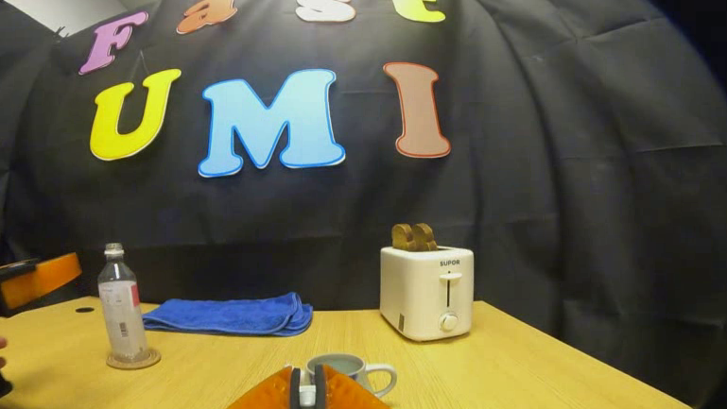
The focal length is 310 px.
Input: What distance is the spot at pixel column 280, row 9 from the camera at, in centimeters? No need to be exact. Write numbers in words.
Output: seventy-six centimetres
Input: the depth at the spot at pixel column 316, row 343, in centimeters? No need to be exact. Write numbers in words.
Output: forty-five centimetres
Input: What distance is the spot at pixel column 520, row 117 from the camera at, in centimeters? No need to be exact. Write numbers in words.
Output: seventy-one centimetres
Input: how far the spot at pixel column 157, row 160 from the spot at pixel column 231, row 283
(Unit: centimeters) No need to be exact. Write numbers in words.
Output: forty-one centimetres
